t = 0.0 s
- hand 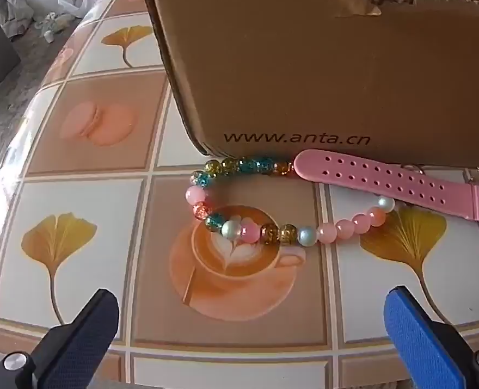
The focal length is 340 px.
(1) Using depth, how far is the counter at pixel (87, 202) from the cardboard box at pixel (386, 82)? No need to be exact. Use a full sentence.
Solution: In the real scene, the counter at pixel (87, 202) and the cardboard box at pixel (386, 82) are separated by 0.17m, point to point.
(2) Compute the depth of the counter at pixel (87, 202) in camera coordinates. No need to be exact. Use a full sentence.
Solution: The counter at pixel (87, 202) lies at roughly 0.18m from the camera.
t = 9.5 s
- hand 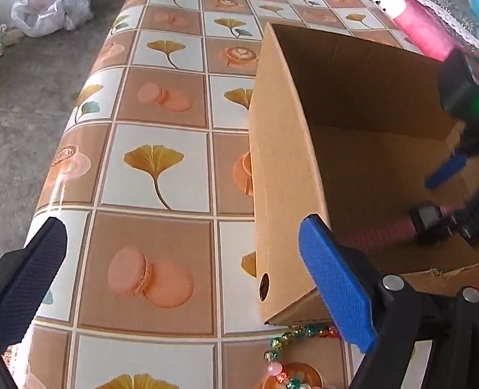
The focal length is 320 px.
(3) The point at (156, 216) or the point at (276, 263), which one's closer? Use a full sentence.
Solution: Looking at the point at (276, 263) and the point at (156, 216), the camera sits closer to the point at (276, 263).
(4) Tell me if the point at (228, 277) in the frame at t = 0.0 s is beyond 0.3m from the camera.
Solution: no
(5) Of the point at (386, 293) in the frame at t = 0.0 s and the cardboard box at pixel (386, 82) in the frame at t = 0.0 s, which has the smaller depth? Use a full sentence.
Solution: Looking at the point at (386, 293) in the frame at t = 0.0 s and the cardboard box at pixel (386, 82) in the frame at t = 0.0 s, what sits nearer the lens is the cardboard box at pixel (386, 82) in the frame at t = 0.0 s.
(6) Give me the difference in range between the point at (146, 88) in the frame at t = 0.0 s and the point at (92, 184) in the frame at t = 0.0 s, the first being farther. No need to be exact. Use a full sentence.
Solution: Measured from the camera, the point at (146, 88) in the frame at t = 0.0 s sits behind the point at (92, 184) in the frame at t = 0.0 s by 0.04m.
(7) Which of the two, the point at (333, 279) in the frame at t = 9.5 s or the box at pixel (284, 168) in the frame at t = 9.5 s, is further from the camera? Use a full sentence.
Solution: Seen from the camera, of the point at (333, 279) in the frame at t = 9.5 s and the box at pixel (284, 168) in the frame at t = 9.5 s the further one is the box at pixel (284, 168) in the frame at t = 9.5 s.
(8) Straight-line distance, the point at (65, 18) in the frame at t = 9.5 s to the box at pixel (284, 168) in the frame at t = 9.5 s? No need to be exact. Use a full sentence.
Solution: distance from the point at (65, 18) in the frame at t = 9.5 s to the box at pixel (284, 168) in the frame at t = 9.5 s is roughly 1.48m
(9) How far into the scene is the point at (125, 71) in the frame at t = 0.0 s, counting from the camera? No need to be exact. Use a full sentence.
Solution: Along the camera's viewing axis, the point at (125, 71) in the frame at t = 0.0 s is 0.24m out.
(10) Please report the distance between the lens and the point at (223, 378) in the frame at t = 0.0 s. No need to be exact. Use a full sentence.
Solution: The camera sees the point at (223, 378) in the frame at t = 0.0 s at a depth of 0.13m.
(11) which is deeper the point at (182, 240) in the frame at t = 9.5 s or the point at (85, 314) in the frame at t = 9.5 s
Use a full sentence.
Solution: Of the point at (182, 240) in the frame at t = 9.5 s and the point at (85, 314) in the frame at t = 9.5 s, the one with the larger depth is the point at (182, 240) in the frame at t = 9.5 s.
